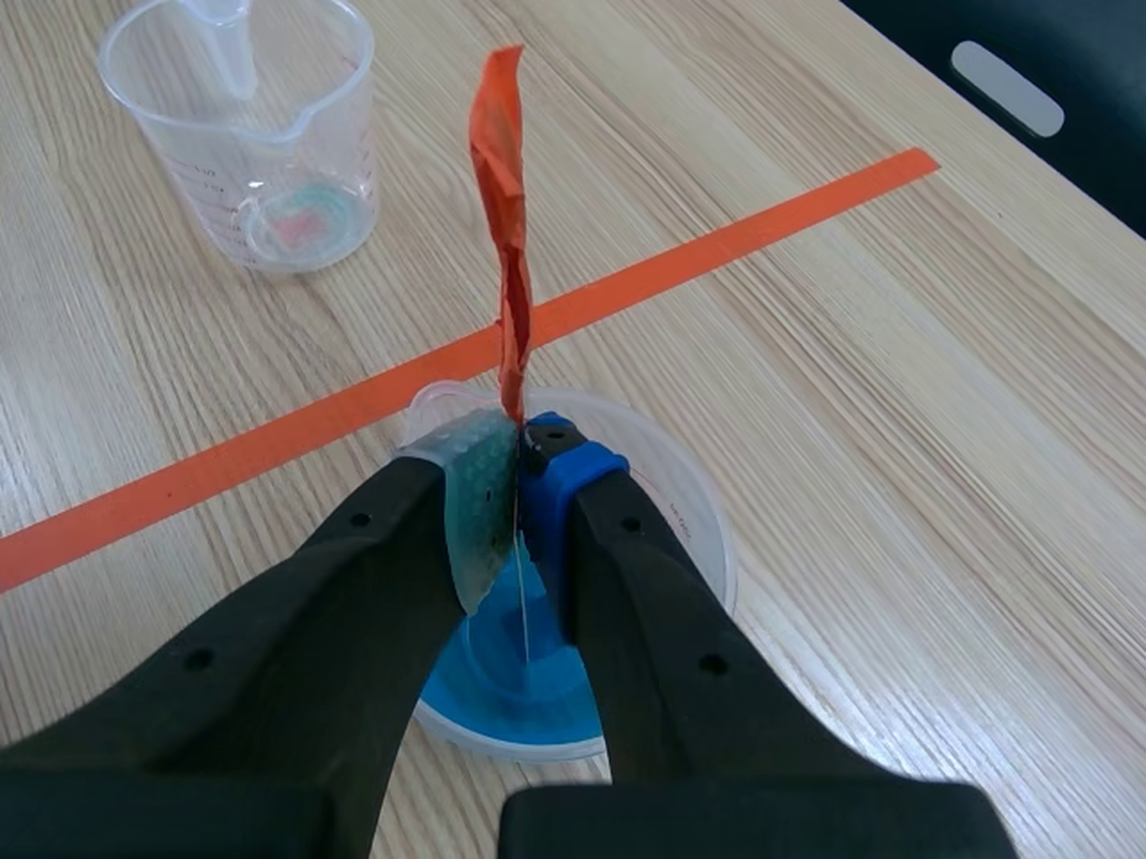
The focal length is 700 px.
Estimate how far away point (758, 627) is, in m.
0.253
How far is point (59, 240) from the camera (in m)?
0.307
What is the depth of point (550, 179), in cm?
35.5
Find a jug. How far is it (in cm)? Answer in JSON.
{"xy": [244, 90], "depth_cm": 29.8}
